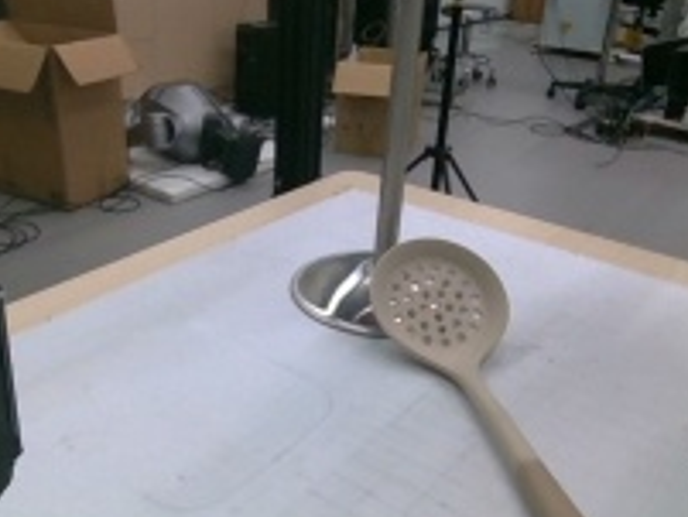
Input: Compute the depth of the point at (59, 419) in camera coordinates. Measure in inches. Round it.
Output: I'd say 17 inches.
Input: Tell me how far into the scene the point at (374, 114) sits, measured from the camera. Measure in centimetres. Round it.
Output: Around 291 centimetres.
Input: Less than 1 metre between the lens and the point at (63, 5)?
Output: No
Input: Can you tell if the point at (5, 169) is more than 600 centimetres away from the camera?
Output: No
